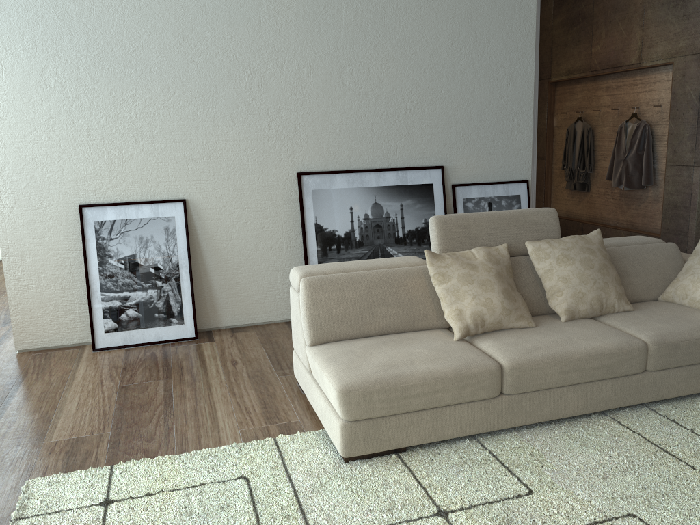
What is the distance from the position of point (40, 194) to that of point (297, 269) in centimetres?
199

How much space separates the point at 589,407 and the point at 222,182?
9.26 ft

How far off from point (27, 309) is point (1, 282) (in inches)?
104

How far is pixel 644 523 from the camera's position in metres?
2.13

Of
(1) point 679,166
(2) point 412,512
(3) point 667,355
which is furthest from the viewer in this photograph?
(1) point 679,166

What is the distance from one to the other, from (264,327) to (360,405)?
216cm

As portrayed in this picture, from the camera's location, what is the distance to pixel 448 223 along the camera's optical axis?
331cm

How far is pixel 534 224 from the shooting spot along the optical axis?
3.45 m

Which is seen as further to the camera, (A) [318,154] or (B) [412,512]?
(A) [318,154]

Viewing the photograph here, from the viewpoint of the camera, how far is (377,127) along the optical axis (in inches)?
182

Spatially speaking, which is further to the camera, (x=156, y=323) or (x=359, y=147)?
(x=359, y=147)

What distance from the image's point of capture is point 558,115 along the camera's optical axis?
7.65 m

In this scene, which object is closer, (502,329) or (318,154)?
(502,329)

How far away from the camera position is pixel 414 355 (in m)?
2.77

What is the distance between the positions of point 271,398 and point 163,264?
4.85 ft

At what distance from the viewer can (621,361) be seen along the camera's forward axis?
2.88m

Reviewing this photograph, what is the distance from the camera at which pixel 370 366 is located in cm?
267

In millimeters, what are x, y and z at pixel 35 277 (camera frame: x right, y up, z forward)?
(-2131, -99, 4104)

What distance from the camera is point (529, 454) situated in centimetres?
260

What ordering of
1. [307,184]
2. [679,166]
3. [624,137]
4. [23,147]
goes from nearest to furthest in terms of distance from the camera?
[23,147] < [307,184] < [679,166] < [624,137]

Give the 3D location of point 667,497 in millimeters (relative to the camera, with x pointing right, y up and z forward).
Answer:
(1189, -881, 2269)

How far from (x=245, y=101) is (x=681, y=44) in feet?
13.7

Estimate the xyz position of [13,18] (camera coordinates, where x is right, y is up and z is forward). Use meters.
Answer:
(-2.11, 1.53, 3.79)
